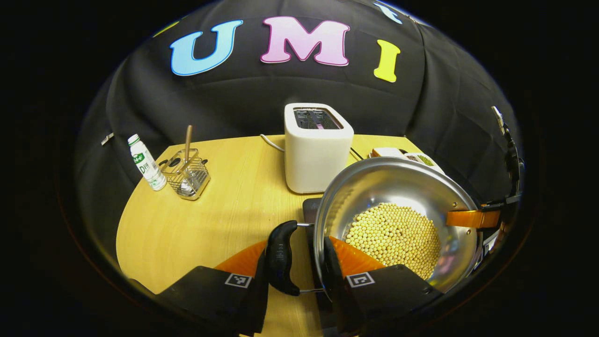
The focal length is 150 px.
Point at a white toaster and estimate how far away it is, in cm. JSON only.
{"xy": [319, 132], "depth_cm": 23.8}
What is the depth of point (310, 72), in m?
0.489
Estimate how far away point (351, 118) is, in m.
0.674
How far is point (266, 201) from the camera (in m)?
0.323
